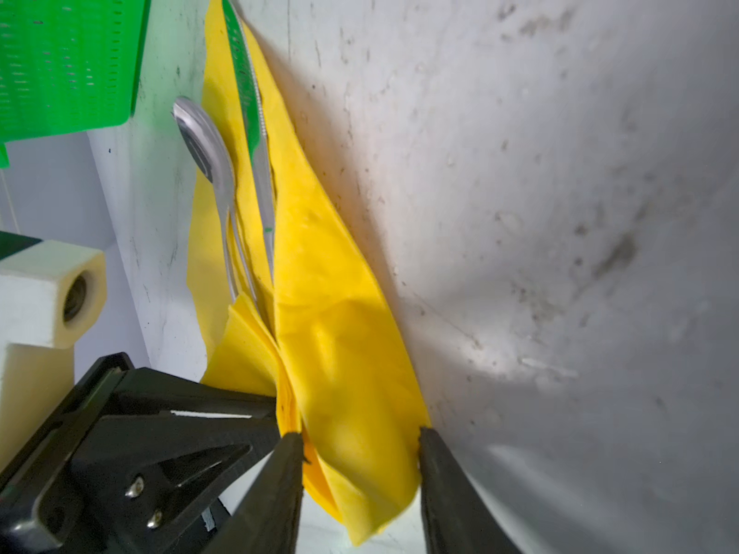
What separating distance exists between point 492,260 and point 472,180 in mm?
18

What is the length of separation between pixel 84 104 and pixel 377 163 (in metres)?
0.275

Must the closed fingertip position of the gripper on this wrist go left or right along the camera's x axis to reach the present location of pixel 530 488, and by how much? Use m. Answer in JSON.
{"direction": "right", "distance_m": 0.046}

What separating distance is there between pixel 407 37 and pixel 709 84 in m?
0.056

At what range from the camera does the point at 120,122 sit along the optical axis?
26.5cm

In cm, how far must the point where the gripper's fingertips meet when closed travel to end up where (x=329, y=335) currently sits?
3.2

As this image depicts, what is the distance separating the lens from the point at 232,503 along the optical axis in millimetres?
360

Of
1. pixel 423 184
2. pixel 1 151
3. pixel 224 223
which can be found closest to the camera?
pixel 423 184

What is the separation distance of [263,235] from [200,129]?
0.052 meters

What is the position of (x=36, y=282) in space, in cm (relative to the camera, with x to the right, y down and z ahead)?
(-11.3, 0.2, 10.1)

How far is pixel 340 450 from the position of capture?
0.328 feet

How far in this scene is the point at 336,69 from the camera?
91 mm

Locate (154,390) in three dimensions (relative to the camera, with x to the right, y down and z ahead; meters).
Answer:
(-0.108, 0.053, 0.153)

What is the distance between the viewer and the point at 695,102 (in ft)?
0.158

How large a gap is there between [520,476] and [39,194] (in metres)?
0.741

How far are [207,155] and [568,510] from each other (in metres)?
0.172

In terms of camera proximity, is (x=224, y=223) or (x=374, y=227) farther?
(x=224, y=223)

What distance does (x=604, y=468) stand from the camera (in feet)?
0.227

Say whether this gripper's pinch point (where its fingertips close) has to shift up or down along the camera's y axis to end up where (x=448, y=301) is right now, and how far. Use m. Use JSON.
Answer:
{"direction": "up", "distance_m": 0.042}

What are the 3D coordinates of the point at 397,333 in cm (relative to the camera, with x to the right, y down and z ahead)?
(0.8, 1.6, 9.6)

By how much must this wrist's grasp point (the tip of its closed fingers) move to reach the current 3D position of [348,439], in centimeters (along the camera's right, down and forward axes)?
(-0.2, 0.0, 0.3)

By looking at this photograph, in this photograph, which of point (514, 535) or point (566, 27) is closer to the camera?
point (566, 27)

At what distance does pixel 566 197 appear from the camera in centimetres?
6.2

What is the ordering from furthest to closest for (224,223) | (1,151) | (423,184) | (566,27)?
(1,151)
(224,223)
(423,184)
(566,27)

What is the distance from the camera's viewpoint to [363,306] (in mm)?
100

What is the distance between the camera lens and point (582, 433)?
71mm

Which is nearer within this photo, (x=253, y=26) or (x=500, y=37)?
(x=500, y=37)
